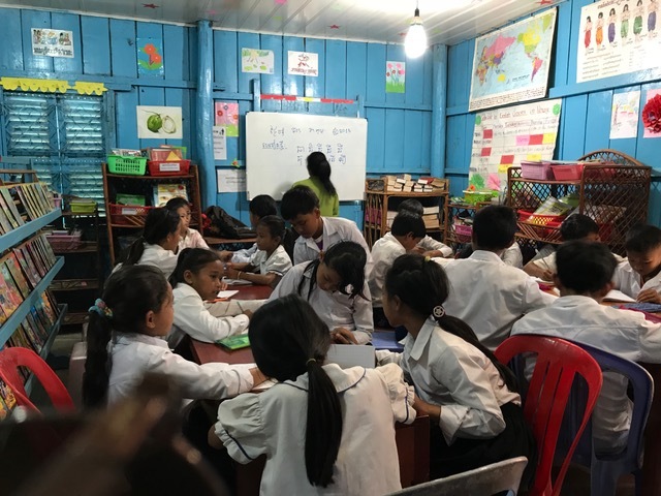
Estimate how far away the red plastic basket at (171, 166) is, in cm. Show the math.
Edge pixels: (147, 168), (190, 166)
Real span ≈ 34.8 cm
Span in the image = √((190 − 147)² + (168 − 166)²) = 43 px
Focal length ≈ 530 px
Depth = focal length × real span ÷ span in the image = 530 × 34.8 ÷ 43 = 428.9 cm
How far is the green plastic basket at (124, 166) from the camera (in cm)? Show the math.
Edge pixels: (106, 163), (146, 166)
Real span ≈ 31.4 cm
Span in the image = √((146 − 106)² + (166 − 163)²) = 40 px
Depth = focal length × real span ÷ span in the image = 530 × 31.4 ÷ 40 = 416.1 cm
